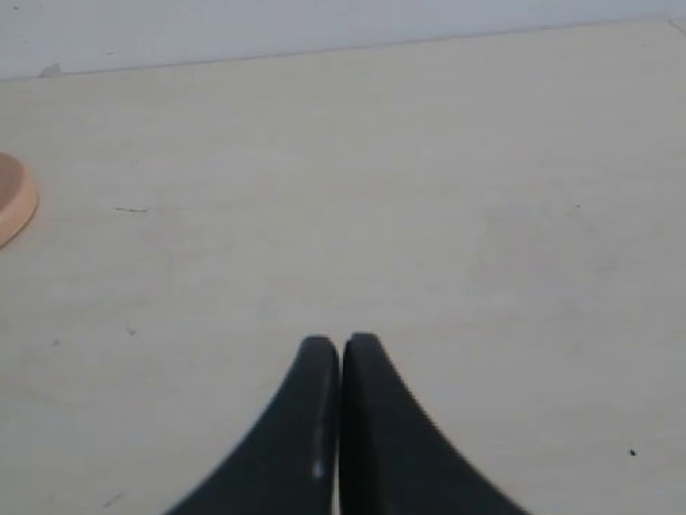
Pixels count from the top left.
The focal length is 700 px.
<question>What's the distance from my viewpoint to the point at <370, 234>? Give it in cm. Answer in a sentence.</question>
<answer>From the viewpoint of this photo, the point at <370, 234> is 43.0 cm away.</answer>
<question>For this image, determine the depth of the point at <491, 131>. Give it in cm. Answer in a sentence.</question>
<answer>The point at <491, 131> appears at a camera distance of 51.5 cm.</answer>
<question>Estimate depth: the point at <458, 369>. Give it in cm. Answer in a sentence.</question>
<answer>The point at <458, 369> appears at a camera distance of 34.3 cm.</answer>
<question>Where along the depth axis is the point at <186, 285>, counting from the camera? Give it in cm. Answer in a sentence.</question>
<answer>Relative to the camera, the point at <186, 285> sits at a depth of 40.6 cm.</answer>
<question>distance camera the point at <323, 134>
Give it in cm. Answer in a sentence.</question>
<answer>Seen from the camera, the point at <323, 134> lies at a depth of 53.2 cm.</answer>
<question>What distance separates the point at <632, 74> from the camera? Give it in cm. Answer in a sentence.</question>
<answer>The estimated depth of the point at <632, 74> from the camera is 57.0 cm.</answer>
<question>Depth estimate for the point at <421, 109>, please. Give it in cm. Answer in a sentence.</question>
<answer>Judging by eye, the point at <421, 109> is 55.0 cm from the camera.</answer>
